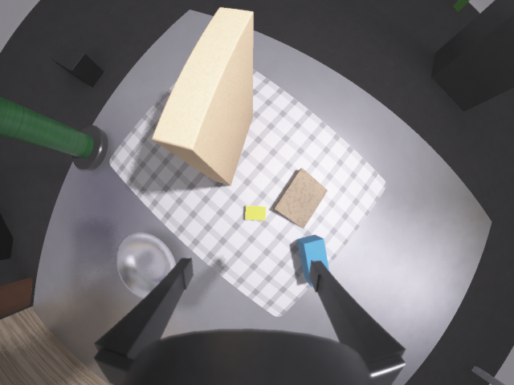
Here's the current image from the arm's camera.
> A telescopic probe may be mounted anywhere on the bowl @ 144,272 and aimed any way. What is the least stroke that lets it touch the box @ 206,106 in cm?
12.3
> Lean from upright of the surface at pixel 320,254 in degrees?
90
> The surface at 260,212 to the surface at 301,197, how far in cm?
6.7
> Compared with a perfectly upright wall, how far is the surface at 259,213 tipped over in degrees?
90
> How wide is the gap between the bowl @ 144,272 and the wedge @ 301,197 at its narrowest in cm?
17.1
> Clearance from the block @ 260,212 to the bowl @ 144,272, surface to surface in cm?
12.5
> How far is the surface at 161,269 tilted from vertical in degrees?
90
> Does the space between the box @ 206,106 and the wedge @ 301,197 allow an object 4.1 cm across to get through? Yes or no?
yes
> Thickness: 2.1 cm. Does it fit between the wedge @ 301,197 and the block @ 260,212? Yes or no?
no
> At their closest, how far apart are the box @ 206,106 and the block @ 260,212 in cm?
3.9
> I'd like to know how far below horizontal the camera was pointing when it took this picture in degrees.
86
